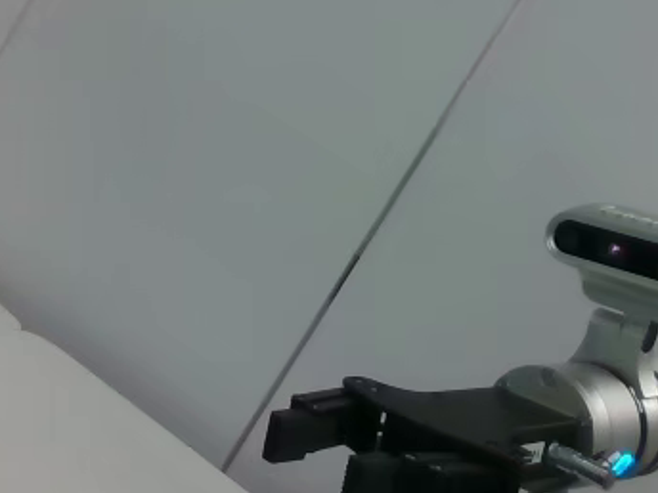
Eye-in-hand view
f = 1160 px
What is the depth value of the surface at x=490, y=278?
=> 0.926 m
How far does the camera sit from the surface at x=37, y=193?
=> 1.023 m
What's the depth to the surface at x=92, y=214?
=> 1.010 m
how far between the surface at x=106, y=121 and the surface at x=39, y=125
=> 0.065 m
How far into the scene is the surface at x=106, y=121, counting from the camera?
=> 1.012 m
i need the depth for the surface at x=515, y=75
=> 0.928 m
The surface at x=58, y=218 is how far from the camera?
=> 1.017 m
